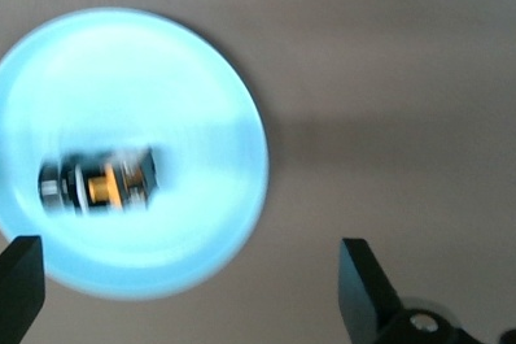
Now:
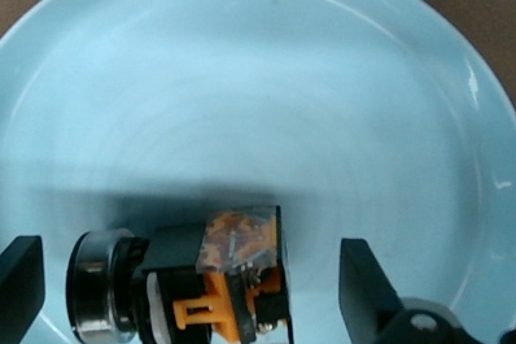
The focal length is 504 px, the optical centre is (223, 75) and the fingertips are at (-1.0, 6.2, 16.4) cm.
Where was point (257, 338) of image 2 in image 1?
[130, 205]
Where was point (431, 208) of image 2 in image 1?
[225, 145]
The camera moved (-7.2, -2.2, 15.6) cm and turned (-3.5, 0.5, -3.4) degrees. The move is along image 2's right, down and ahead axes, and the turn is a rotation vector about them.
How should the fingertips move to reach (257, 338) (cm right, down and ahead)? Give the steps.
In image 1: (130, 205)
Lens distortion: small
Corrected for the turn = (130, 205) rotated by (3.5, -0.5, 3.4) degrees = (120, 167)
Disparity in y = 167 − 338 = -171 px
Pixels from centre = 167 − 75 = 92 px
Depth = (focal length × move down − pixels from centre × move ahead) ÷ disparity = (504 × (-2.2) − 92 × 15.6) ÷ (-171) = (-1108.8 − 1435.2) ÷ (-171) = -2544 ÷ (-171) = 14.9 cm
Right of the camera = (x − centre x) × depth ÷ focal length = (257 − 223) × 14.9 ÷ 504 = 1.0 cm
Down from the camera = (y − centre y) × depth ÷ focal length = (338 − 75) × 14.9 ÷ 504 = 7.8 cm
Offset = (right, down, depth) − fingertips = (1.0, 7.8, 14.9) − (-1.0, 6.2, 16.4) = (2.0, 1.6, -1.5) cm
Between the fingers? maybe
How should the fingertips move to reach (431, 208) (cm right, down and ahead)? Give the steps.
In image 1: (225, 145)
Lens distortion: small
Corrected for the turn = (225, 145) rotated by (3.5, -0.5, 3.4) degrees = (217, 114)
Disparity in x = 217 − 431 = -214 px
Pixels from centre = 217 − 223 = -6 px
Depth = (focal length × move right − pixels from centre × move ahead) ÷ disparity = (504 × (-7.2) − (-6) × 15.6) ÷ (-214) = (-3628.8 − (-93.6)) ÷ (-214) = -3535.2 ÷ (-214) = 16.5 cm
Right of the camera = (x − centre x) × depth ÷ focal length = (431 − 223) × 16.5 ÷ 504 = 6.8 cm
Down from the camera = (y − centre y) × depth ÷ focal length = (208 − 75) × 16.5 ÷ 504 = 4.4 cm
Offset = (right, down, depth) − fingertips = (6.8, 4.4, 16.5) − (-1.0, 6.2, 16.4) = (7.8, -1.8, 0.1) cm
Between the fingers? no
